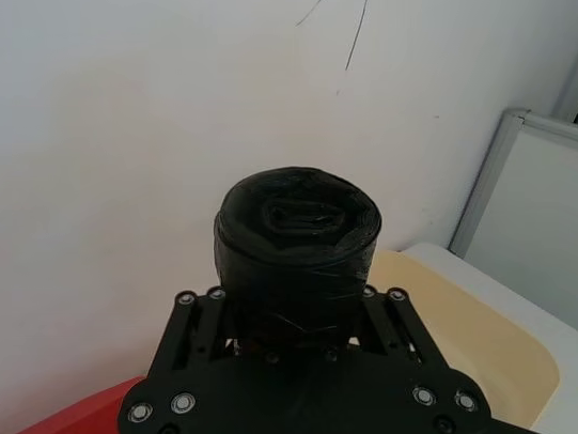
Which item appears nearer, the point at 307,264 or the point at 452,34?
the point at 307,264

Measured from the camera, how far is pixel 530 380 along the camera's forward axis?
18.04 inches

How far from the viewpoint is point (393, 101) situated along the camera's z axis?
51.6 cm

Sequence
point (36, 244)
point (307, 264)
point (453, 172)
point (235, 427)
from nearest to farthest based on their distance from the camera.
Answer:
point (235, 427)
point (307, 264)
point (36, 244)
point (453, 172)

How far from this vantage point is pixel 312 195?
0.148 meters

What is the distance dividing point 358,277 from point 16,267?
0.913 ft

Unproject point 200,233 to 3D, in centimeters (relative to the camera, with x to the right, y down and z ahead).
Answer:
(-8.5, 1.6, 40.4)

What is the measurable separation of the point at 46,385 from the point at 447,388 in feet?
1.247

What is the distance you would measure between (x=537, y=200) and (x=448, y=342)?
0.371m

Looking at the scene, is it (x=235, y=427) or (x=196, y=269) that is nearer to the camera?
(x=235, y=427)

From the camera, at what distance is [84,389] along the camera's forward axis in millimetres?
401

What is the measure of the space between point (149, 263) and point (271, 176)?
10.44 inches

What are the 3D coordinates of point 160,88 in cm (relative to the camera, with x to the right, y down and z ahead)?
(-9.6, -9.6, 31.3)

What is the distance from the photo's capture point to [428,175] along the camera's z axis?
0.675m

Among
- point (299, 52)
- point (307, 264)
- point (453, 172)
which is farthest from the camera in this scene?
point (453, 172)

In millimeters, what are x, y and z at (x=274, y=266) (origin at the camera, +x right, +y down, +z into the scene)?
(-5, 15, 128)

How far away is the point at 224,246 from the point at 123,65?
0.211 m

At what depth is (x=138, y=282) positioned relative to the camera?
38.3 cm

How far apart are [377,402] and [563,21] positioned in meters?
0.864

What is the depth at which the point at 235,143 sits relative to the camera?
1.257 feet

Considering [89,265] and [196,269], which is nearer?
[89,265]

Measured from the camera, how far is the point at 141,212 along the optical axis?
35.1cm

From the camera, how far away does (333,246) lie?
0.433ft
